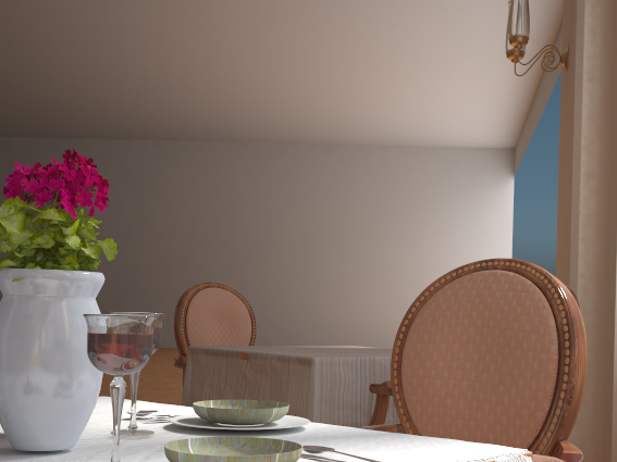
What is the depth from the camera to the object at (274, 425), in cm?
118.6
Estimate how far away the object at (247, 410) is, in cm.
118.6
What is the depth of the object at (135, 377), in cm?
107.4
